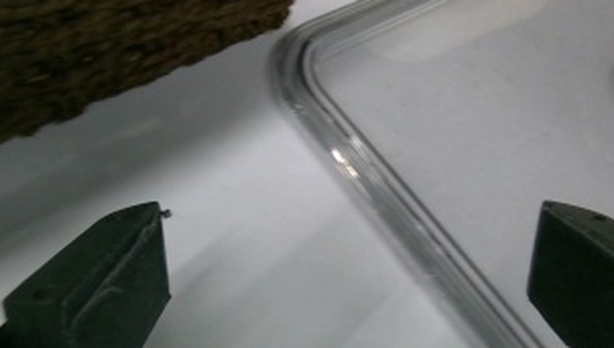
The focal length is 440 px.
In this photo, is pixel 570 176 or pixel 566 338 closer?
pixel 566 338

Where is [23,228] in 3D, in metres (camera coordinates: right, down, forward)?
(-0.074, 0.014, 0.113)

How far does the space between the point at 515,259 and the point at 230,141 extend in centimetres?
10.0

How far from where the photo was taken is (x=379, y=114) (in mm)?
158

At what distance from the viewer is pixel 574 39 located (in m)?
0.21

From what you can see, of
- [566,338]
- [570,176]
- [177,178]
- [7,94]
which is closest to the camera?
[566,338]

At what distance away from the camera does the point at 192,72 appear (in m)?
0.15

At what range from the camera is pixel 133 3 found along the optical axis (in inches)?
4.51

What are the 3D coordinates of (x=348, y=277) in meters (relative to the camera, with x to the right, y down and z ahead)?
(0.012, 0.030, 0.127)

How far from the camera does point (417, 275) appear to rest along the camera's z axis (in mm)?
132

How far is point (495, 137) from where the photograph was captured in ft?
0.54

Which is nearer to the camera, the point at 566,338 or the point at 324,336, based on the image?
the point at 566,338

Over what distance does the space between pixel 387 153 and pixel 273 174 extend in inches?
1.60

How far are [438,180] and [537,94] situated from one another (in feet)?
0.23

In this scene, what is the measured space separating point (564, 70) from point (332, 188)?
0.419 feet

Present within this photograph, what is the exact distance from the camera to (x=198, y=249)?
12.1cm

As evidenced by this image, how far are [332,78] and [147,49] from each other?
2.51 inches

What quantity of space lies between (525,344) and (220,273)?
9.3 centimetres

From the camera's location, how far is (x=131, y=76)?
0.428 feet

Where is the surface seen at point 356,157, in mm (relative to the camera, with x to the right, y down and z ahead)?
(17, -5, 147)

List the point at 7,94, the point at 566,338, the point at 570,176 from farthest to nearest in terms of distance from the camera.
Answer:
the point at 570,176, the point at 7,94, the point at 566,338

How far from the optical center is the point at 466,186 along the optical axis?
0.15 meters

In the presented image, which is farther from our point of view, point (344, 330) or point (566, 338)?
point (344, 330)
